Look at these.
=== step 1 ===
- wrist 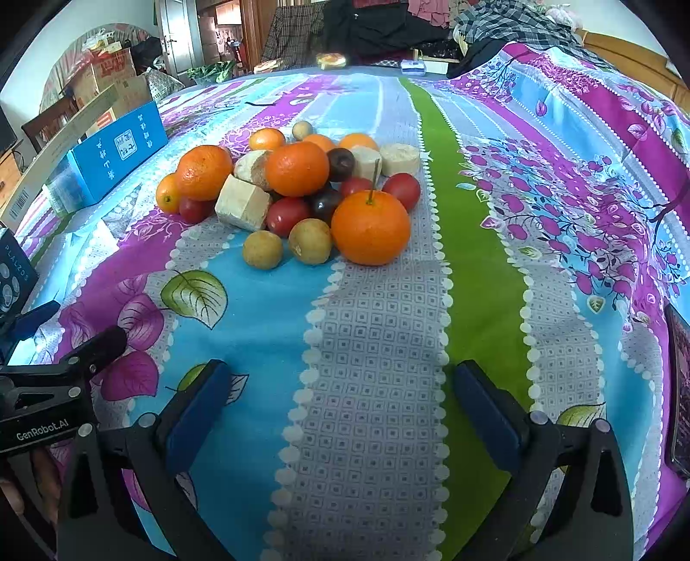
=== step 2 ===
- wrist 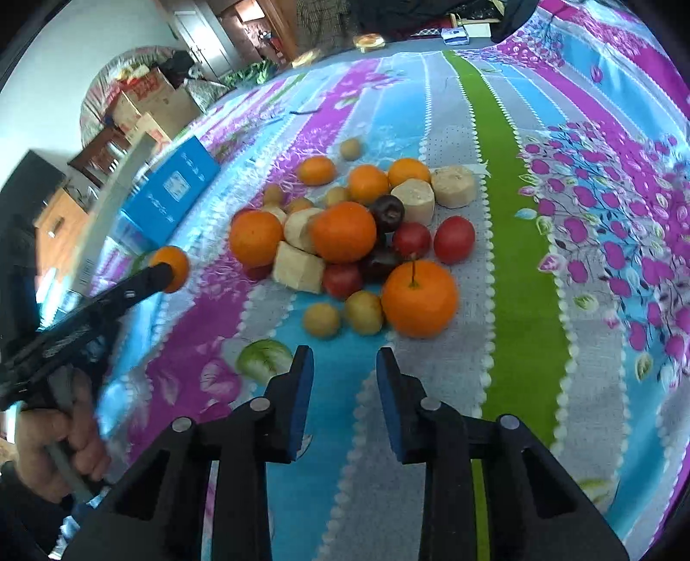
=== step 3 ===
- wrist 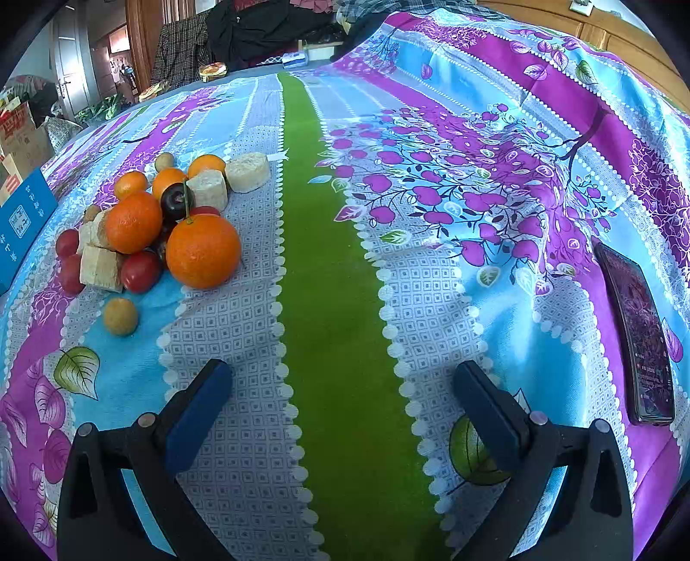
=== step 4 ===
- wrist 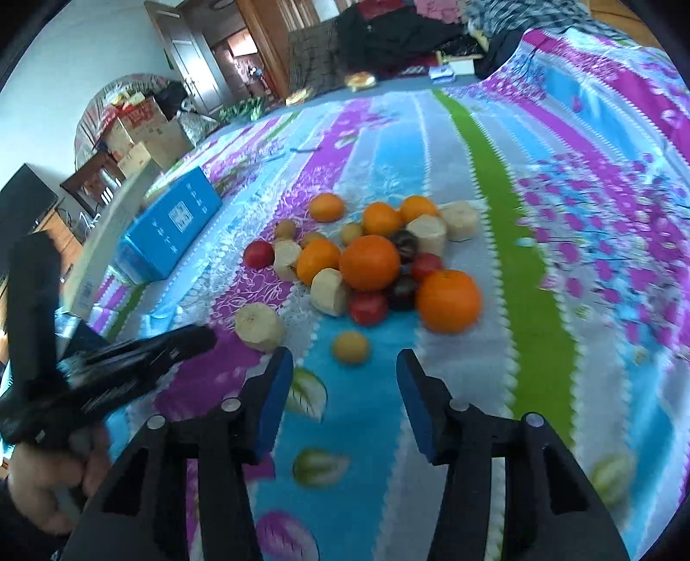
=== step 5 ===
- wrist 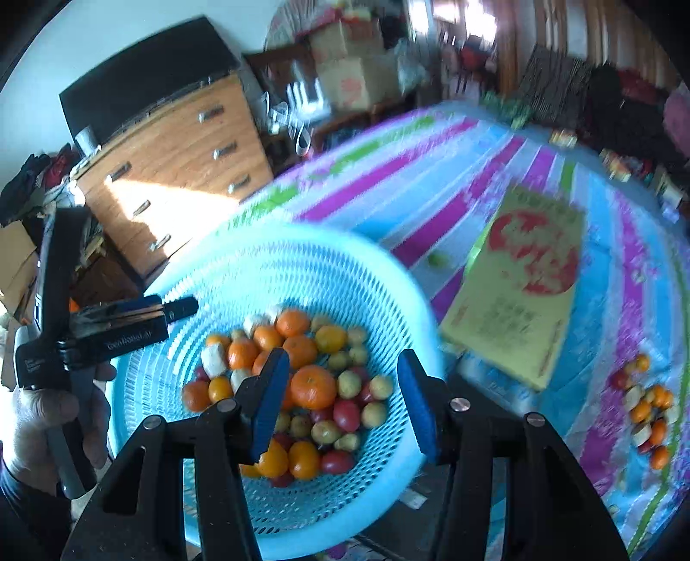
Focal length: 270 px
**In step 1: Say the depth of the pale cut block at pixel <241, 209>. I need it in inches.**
5.7 inches.

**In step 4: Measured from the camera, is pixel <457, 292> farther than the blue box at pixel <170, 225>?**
Nope.

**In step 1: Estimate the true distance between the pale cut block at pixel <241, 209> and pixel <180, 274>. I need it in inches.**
2.1 inches.

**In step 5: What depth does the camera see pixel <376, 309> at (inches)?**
10.9 inches.

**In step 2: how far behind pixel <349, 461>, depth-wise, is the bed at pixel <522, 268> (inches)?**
1.0 inches.

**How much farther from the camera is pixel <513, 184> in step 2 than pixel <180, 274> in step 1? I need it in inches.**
1.8 inches.

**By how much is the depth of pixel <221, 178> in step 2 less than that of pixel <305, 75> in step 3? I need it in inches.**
6.5 inches.

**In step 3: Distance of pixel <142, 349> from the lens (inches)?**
4.1 inches.

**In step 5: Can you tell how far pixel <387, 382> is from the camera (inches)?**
9.4 inches.

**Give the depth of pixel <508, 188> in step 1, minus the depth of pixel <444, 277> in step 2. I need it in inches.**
2.6 inches.

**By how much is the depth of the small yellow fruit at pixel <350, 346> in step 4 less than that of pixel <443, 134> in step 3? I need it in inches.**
3.9 inches.

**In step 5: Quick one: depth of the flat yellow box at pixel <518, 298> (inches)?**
8.4 inches.

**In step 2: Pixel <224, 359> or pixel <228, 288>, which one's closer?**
Pixel <224, 359>.

